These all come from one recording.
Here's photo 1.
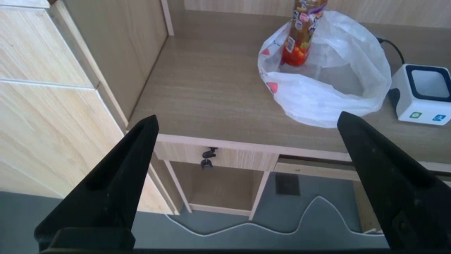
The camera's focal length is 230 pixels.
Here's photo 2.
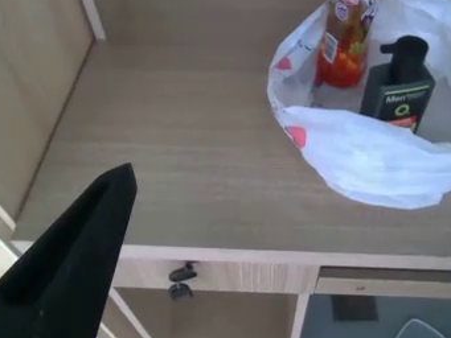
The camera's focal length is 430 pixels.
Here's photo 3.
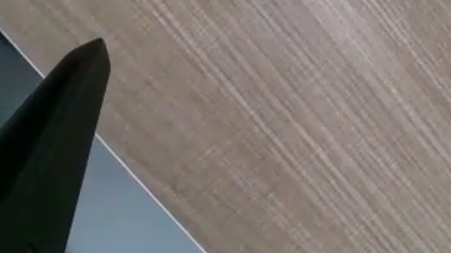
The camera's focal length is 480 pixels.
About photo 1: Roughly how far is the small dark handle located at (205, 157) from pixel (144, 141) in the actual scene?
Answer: 40.5 centimeters.
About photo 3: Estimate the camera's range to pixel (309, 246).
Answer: 25.7 centimeters.
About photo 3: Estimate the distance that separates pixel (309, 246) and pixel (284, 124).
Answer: 6.7 centimeters.
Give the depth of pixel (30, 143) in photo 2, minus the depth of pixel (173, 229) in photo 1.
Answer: -52.5 centimeters.
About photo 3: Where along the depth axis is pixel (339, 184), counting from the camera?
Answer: 25.3 centimeters.
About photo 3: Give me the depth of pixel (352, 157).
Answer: 25.1 centimeters.
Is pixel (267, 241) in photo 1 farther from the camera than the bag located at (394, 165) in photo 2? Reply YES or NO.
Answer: YES.
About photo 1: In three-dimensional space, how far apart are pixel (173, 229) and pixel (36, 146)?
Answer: 63.5 centimeters.
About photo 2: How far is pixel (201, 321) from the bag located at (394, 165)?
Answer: 66.8 centimeters.
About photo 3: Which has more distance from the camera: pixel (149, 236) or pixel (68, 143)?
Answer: Pixel (149, 236).
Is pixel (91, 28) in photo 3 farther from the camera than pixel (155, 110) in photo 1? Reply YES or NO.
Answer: NO.
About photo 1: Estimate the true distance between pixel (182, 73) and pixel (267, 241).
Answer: 80.6 centimeters.
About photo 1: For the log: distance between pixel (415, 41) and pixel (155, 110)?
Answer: 73.5 centimeters.
